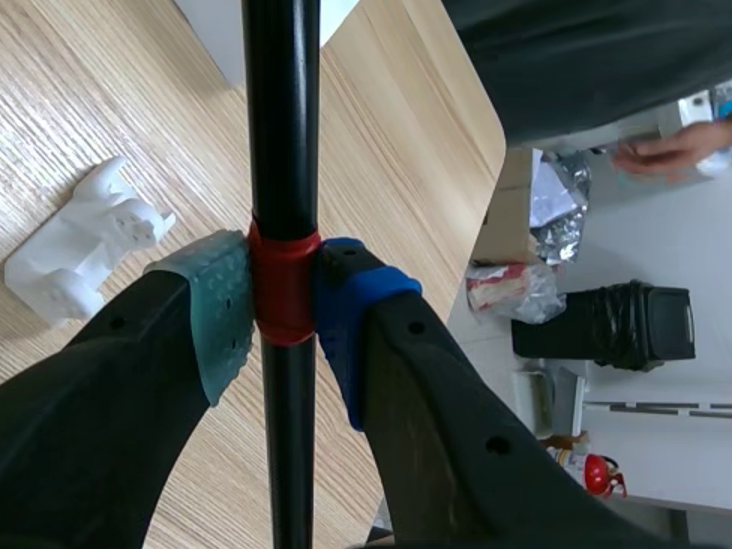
depth of the surface at column 626, row 257
Reply in plain English.
It's about 2.22m away.
What depth does the camera see the surface at column 576, row 189 at? Reply in plain English.
Depth: 2.08m.
Check if the surface at column 314, row 317 is closer to camera than the long black rod at column 279, row 65. (yes/no)
no
Check if the surface at column 534, row 183 is closer to camera than the surface at column 468, row 378. (yes/no)
no
Find the distance between the surface at column 570, row 321 and the camera. Reply in plain English.
Approximately 2.14m.
Say the depth of the surface at column 569, row 222. Reply in plain English.
Its depth is about 2.04m.
distance from the long black rod at column 279, row 65 to the surface at column 468, row 378? Reply in plain English.
Around 0.06m.
Measure how far the surface at column 570, row 321 and the surface at column 626, row 257 are from each other. Reply in plain English.
About 0.34m apart.
